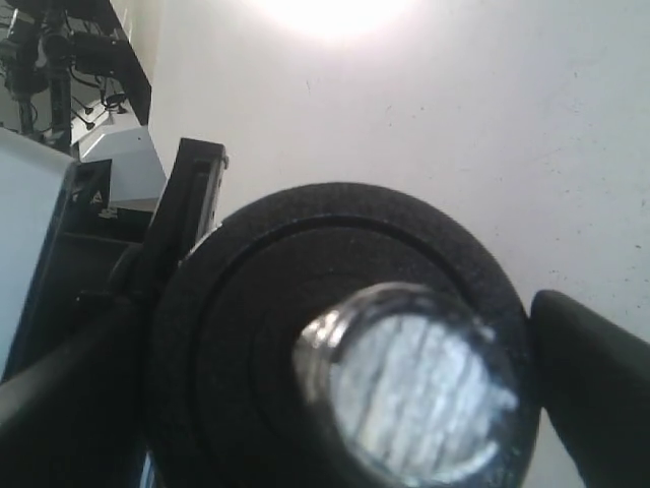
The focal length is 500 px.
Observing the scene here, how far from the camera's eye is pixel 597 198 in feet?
0.622

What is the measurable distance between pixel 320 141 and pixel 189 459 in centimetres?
30.6

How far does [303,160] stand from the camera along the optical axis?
403mm

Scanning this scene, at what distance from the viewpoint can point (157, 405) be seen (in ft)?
0.308

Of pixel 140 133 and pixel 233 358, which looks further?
pixel 140 133

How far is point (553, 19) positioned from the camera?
0.208 m

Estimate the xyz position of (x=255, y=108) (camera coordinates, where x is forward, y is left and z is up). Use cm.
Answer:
(49.3, 6.7, 11.2)

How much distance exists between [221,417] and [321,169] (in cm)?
29.4

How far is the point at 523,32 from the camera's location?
0.221 m

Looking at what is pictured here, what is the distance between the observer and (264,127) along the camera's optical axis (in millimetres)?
472

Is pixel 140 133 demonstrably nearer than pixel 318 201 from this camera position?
No

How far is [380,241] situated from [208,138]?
55.3 centimetres

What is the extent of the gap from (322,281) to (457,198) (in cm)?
17.0

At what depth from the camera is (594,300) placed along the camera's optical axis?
7.49 inches

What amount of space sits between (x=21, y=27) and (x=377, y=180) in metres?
1.259

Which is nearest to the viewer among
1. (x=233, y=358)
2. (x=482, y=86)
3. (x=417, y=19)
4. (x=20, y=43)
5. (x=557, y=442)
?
(x=233, y=358)

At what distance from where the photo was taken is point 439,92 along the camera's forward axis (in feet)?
0.874

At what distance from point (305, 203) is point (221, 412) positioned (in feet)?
0.139

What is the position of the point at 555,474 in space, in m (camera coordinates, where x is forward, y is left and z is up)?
(0.203, -0.093, -0.101)

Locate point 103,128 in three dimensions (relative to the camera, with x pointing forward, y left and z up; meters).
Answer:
(1.582, 0.692, 0.294)

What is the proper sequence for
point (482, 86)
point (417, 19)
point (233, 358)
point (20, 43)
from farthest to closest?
1. point (20, 43)
2. point (417, 19)
3. point (482, 86)
4. point (233, 358)

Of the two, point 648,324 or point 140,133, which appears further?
point 140,133

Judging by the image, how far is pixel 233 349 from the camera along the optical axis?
96mm
